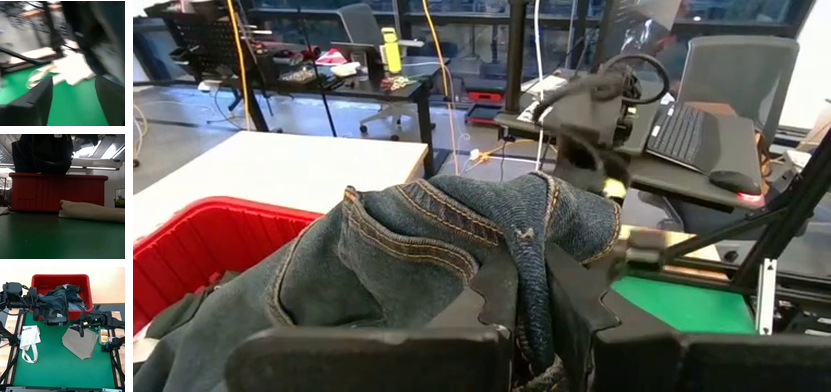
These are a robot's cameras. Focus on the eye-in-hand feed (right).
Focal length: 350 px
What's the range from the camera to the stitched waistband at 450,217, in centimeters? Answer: Approximately 11.7 centimeters
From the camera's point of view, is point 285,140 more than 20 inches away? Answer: Yes
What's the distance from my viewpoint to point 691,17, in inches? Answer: Approximately 118.2 inches
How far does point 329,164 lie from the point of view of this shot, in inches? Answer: Approximately 44.0 inches
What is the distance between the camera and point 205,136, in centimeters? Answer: Approximately 291.9 centimeters
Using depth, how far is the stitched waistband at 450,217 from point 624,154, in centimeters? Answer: Approximately 99.7 centimeters
